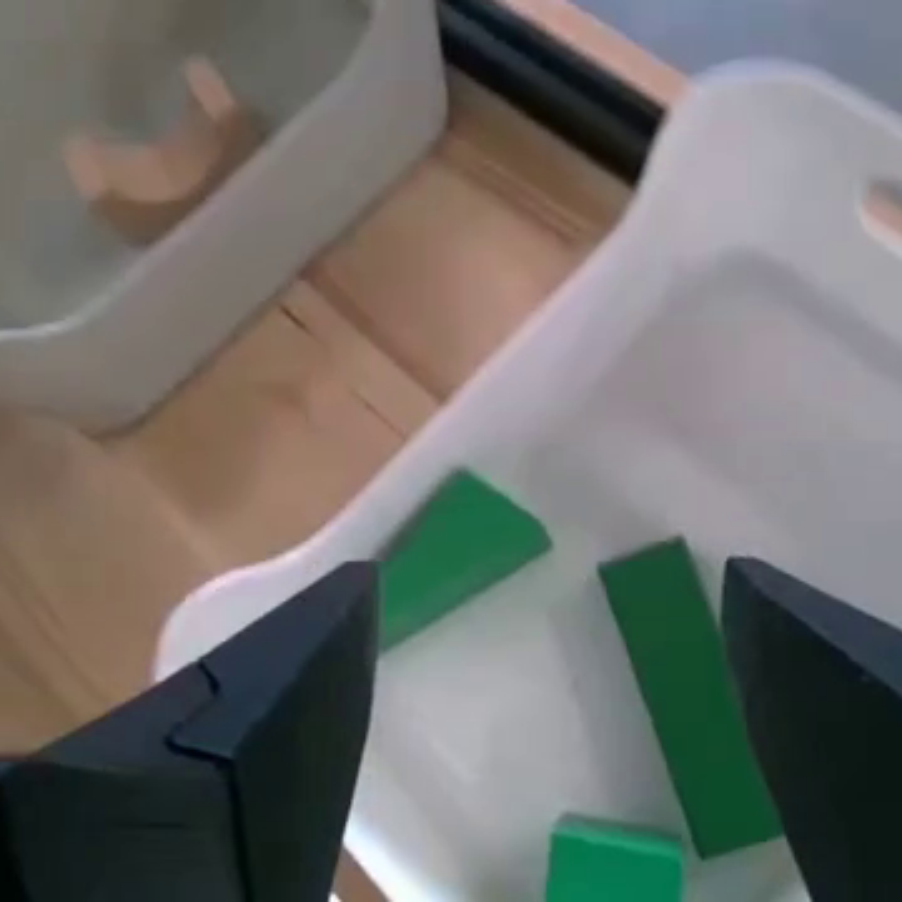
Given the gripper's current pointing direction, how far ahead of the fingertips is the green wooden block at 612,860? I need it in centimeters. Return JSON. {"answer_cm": 4.3}
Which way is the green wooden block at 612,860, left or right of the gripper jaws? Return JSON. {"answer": "right"}
